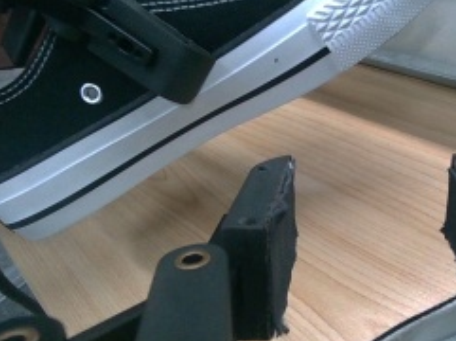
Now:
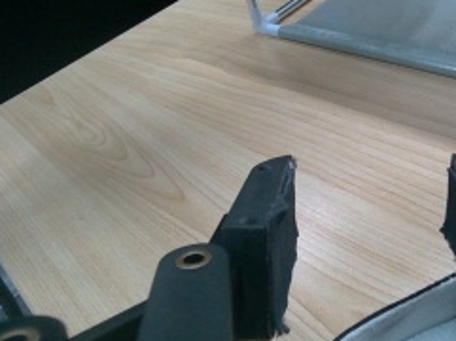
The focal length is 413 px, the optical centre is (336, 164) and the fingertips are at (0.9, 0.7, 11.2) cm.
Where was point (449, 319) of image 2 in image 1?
out of view
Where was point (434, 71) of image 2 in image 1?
[446, 83]
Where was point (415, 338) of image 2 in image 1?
out of view
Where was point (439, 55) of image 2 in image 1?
[451, 68]
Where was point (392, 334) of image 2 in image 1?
out of view
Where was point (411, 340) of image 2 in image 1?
out of view
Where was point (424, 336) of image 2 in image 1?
out of view
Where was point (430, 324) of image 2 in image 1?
[445, 335]
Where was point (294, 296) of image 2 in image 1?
[306, 301]
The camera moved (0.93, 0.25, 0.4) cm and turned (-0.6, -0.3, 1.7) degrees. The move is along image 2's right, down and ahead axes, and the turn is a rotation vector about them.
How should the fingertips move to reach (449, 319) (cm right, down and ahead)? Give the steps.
Match in image 1: out of view, so can't triangulate
Estimated depth ≈ 15.2 cm
Right of the camera = (x − centre x) × depth ÷ focal length = (449 − 336) × 15.2 ÷ 413 = 4.2 cm
Down from the camera = (y − centre y) × depth ÷ focal length = (319 − 164) × 15.2 ÷ 413 = 5.7 cm
From the fingertips = (right, down, depth) − fingertips = (4.2, 5.7, 15.2) − (0.9, 0.7, 11.2) = (3.3, 5.0, 4.0) cm
If I closed now, would that point be between the fingertips? no
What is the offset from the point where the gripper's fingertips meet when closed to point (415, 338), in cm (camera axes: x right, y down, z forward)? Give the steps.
Match in image 1: out of view, so can't triangulate
Estimated depth ≈ 15.1 cm
Right of the camera = (x − centre x) × depth ÷ focal length = (415 − 336) × 15.1 ÷ 413 = 2.9 cm
Down from the camera = (y − centre y) × depth ÷ focal length = (338 − 164) × 15.1 ÷ 413 = 6.4 cm
From the fingertips = (right, down, depth) − fingertips = (2.9, 6.4, 15.1) − (0.9, 0.7, 11.2) = (2.0, 5.7, 3.9) cm
If I closed now, would that point be between the fingertips? no
